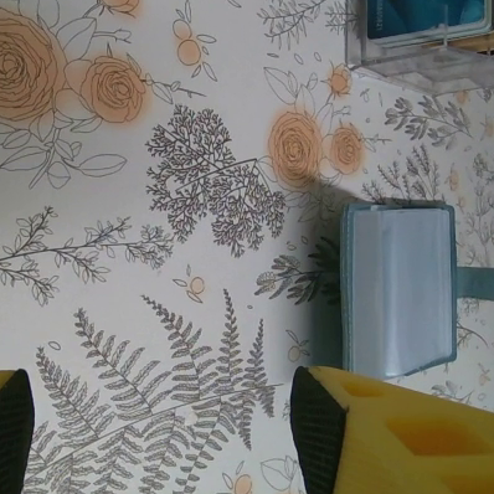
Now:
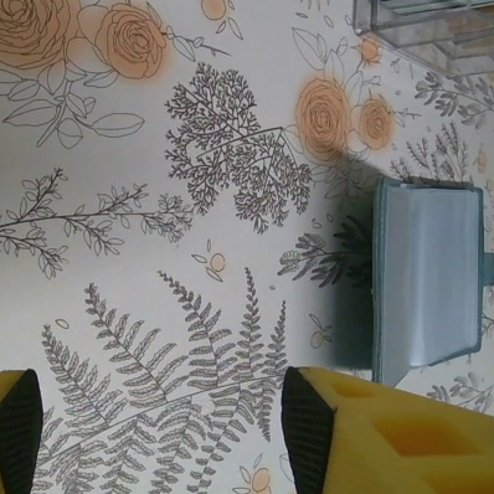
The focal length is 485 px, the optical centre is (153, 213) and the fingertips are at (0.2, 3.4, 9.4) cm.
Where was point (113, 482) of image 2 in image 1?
[103, 488]
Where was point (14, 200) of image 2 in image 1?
[9, 237]
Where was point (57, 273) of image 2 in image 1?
[49, 300]
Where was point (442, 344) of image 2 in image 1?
[417, 354]
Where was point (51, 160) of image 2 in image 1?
[42, 200]
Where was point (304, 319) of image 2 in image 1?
[282, 335]
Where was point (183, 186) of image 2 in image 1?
[163, 217]
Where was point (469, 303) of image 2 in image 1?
[444, 315]
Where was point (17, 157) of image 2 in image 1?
[12, 198]
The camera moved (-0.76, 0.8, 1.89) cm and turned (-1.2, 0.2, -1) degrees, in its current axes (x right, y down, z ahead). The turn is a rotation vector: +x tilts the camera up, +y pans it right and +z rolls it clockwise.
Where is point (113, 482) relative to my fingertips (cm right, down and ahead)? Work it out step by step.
Same point in image 1: (103, 488)
Lens distortion: small
Corrected for the turn = (103, 488) rotated by (1.2, -0.2, 1) degrees = (97, 474)
Shift in x = 97 - 113 = -16 px
Pixels from centre = 97 - 153 = -56 px
Depth = (focal length × move right - pixels from centre × move ahead) / shift = (485 × (-0.76) - (-56) × 1.89) / (-16) = (-368.6 - (-105.84)) / (-16) = -262.76 / (-16) = 16.4 cm
Right of the camera = (x - centre x) × depth / focal length = (113 - 153) × 16.4 / 485 = -1.4 cm
Down from the camera = (y - centre y) × depth / focal length = (482 - 213) × 16.4 / 485 = 9.1 cm
From the fingertips = (right, down, depth) - fingertips = (-1.4, 9.1, 16.4) - (0.2, 3.4, 9.4) = (-1.6, 5.7, 7.0) cm
If I closed now, would that point be between the fingertips? no
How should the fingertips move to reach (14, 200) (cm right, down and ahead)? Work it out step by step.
Same point in image 1: (9, 237)
Lens distortion: small
Corrected for the turn = (9, 237) rotated by (1.2, -0.2, 1) degrees = (7, 224)
Shift in y = 224 - 200 = 24 px
Pixels from centre = 224 - 213 = 11 px
Depth = (focal length × move down - pixels from centre × move ahead) / shift = (485 × 0.8 - 11 × 1.89) / 24 = (388 - 20.79) / 24 = 367.21 / 24 = 15.3 cm
Right of the camera = (x - centre x) × depth / focal length = (14 - 153) × 15.3 / 485 = -4.4 cm
Down from the camera = (y - centre y) × depth / focal length = (200 - 213) × 15.3 / 485 = -0.4 cm
From the fingertips = (right, down, depth) - fingertips = (-4.4, -0.4, 15.3) - (0.2, 3.4, 9.4) = (-4.6, -3.8, 5.9) cm
If I closed now, would that point be between the fingertips? no
